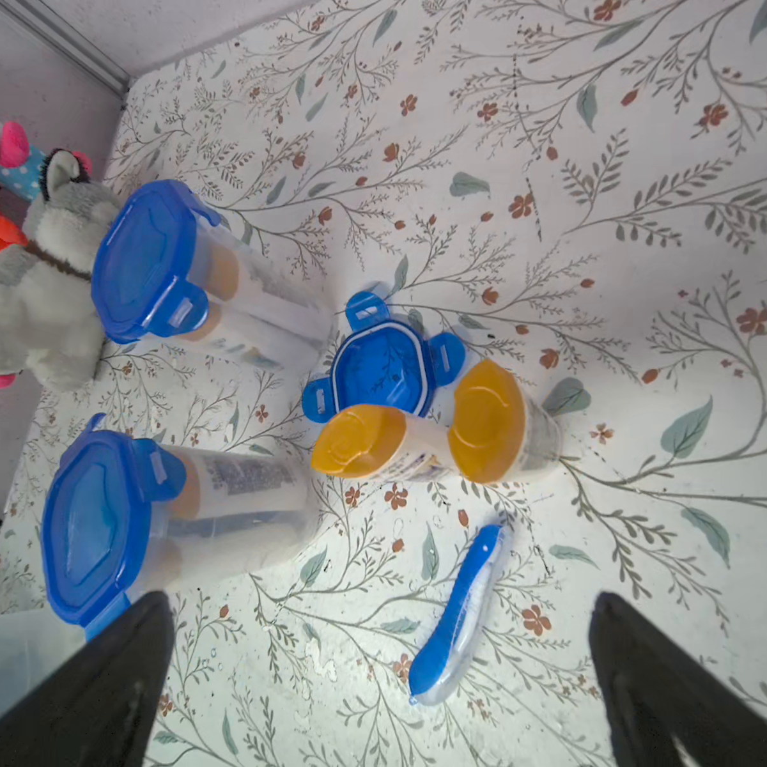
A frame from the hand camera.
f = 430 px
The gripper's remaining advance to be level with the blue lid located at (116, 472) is 0.102 metres.
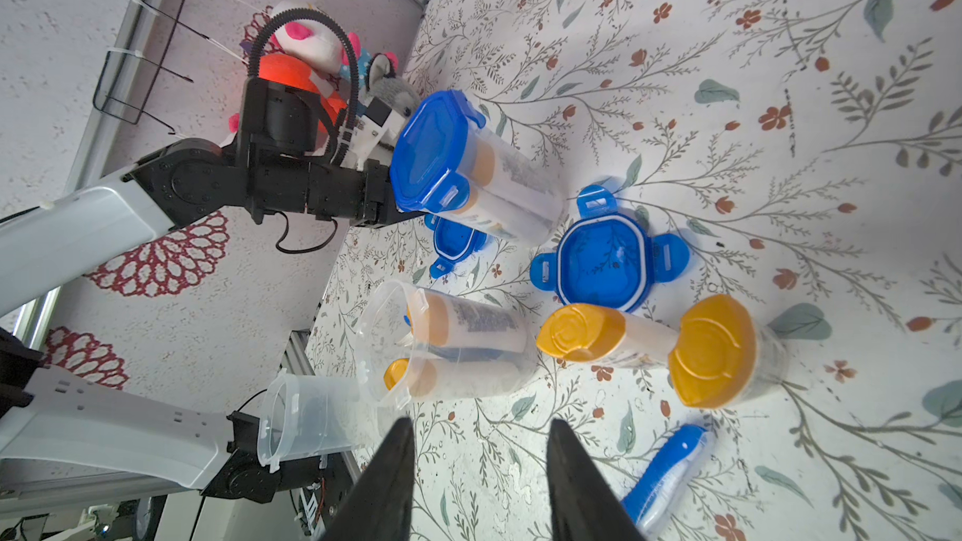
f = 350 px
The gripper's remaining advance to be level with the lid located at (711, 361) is 0.035 metres.
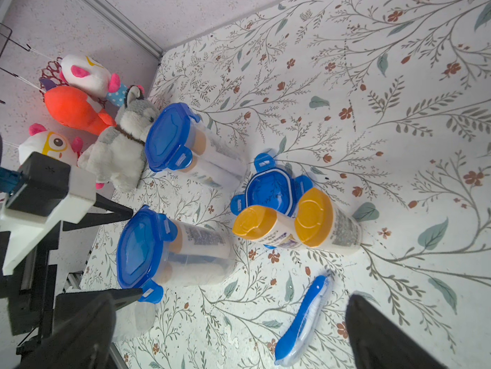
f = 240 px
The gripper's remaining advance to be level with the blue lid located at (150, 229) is 0.149 metres.
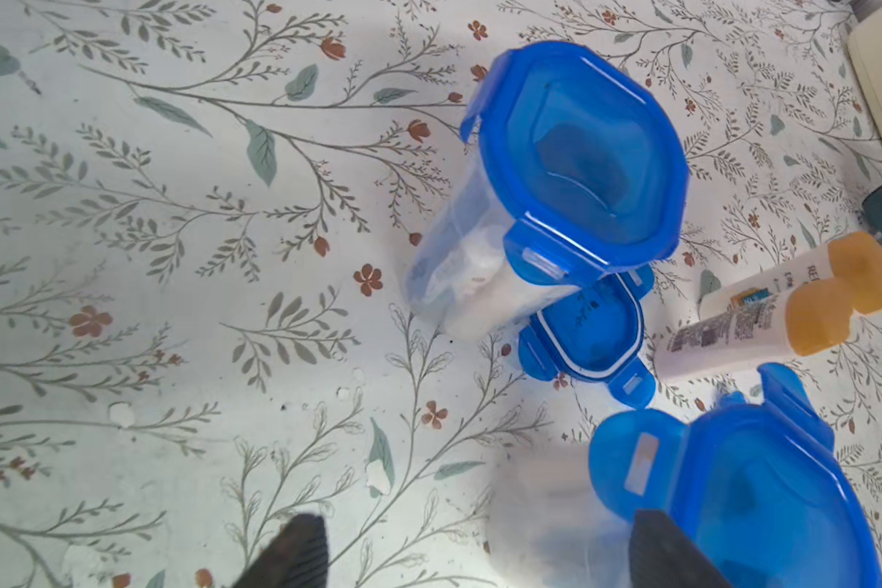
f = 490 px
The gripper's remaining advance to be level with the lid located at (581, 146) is 0.127 metres.
